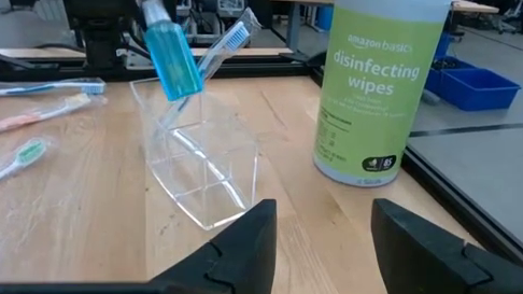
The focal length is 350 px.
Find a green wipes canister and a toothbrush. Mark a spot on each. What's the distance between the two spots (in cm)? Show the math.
Green wipes canister: pixel (392, 5), depth ≈ 28.9 cm
Toothbrush: pixel (28, 154), depth ≈ 36.3 cm
Difference in the image plane ≈ 38.2 cm
Depth difference = 36.3 − 28.9 = 7.4 cm
Straight-line distance = √(difference in the image plane² + depth difference²) = √(38.2² + 7.4²) = 38.9 cm
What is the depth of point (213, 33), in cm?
217.5
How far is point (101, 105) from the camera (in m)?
0.50
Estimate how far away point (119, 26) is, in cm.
55.2
